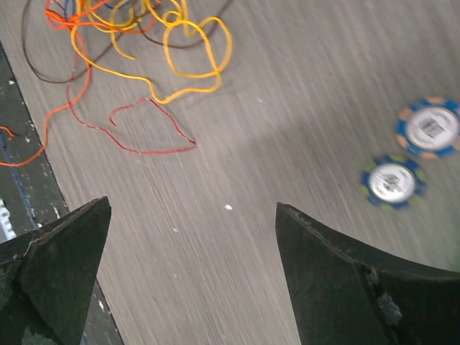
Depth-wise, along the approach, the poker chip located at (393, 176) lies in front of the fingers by 57 millimetres.
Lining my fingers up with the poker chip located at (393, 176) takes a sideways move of 144 millimetres to the right.
